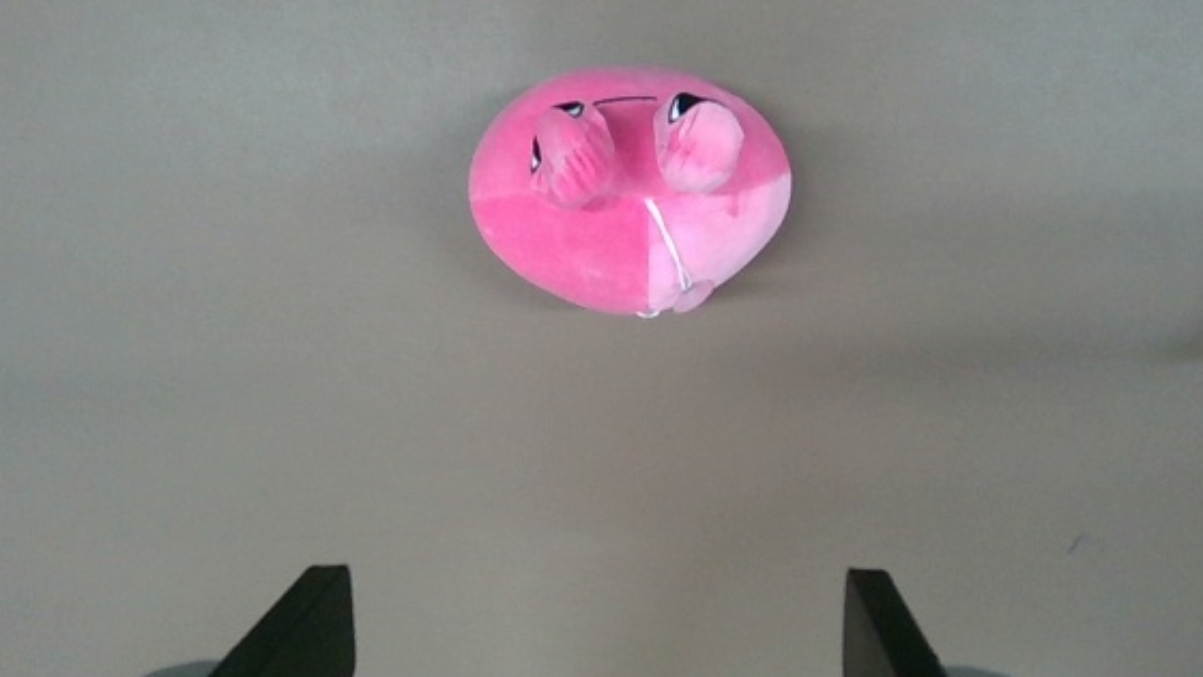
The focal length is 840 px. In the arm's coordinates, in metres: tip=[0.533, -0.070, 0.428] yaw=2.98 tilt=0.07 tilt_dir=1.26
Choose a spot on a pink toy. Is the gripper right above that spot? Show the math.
Pink toy: at (628, 188)
Where the gripper would land: (643, 295)
Error right in the picture ~ -0.003 m
Error up in the picture ~ 0.079 m
Picture right, in the arm's axes = (cos(yaw), sin(yaw)) = (cos(2.98), sin(2.98)) = (-0.987, 0.161)
Picture up, in the arm's axes = (-sin(yaw), cos(yaw)) = (-0.161, -0.987)
Move = error right * picture right + error up * picture up = -0.003 * (-0.987, 0.161) + 0.079 * (-0.161, -0.987) = (-0.010, -0.078) m
Goal = tip + move = (0.533, -0.070) + (-0.010, -0.078) = (0.523, -0.148) m
Distance to move = sqrt((-0.010)**2 + (-0.078)**2) = 0.079 m
Lined up (within 0.02 m)? 0.079 >= 0.02, so no
